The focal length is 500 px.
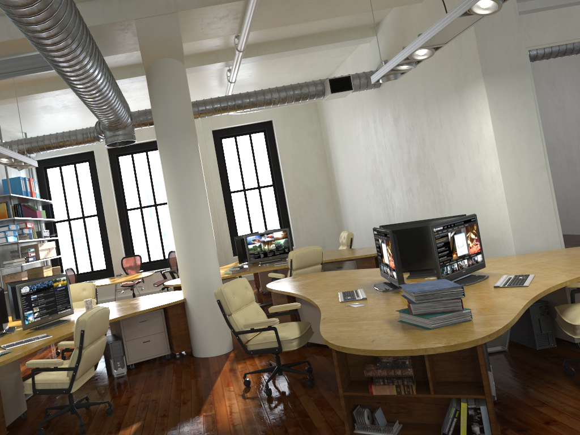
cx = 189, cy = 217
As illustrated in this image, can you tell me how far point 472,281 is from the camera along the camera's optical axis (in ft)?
14.0

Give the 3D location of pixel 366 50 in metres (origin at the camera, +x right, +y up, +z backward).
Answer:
(3.21, 3.04, -9.14)

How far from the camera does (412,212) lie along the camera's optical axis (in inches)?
330

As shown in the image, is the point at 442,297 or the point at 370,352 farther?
the point at 442,297

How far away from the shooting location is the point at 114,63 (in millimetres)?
8200

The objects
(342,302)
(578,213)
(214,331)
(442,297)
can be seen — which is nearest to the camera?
(442,297)

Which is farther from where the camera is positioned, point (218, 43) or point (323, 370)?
point (218, 43)

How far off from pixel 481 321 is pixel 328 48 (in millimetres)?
6842

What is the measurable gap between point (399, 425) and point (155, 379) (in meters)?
2.93

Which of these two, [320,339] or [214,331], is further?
[214,331]

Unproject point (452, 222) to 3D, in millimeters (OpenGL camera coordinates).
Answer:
(2286, -42, -4372)

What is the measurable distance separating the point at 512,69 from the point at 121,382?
581 centimetres

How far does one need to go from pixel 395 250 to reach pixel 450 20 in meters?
1.92

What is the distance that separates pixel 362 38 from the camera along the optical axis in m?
8.59

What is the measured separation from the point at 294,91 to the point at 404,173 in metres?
2.31

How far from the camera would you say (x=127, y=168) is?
1943 cm

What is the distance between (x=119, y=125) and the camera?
25.5ft

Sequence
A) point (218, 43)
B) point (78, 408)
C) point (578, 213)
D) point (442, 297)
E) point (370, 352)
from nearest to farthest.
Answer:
1. point (370, 352)
2. point (442, 297)
3. point (78, 408)
4. point (218, 43)
5. point (578, 213)

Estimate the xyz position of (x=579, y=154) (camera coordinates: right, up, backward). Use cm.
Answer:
(826, 134, -1065)

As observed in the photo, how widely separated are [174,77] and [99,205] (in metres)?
7.26

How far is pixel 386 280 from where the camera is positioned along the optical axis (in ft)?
16.8

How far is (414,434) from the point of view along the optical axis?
124 inches

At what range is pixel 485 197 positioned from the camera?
6249 millimetres
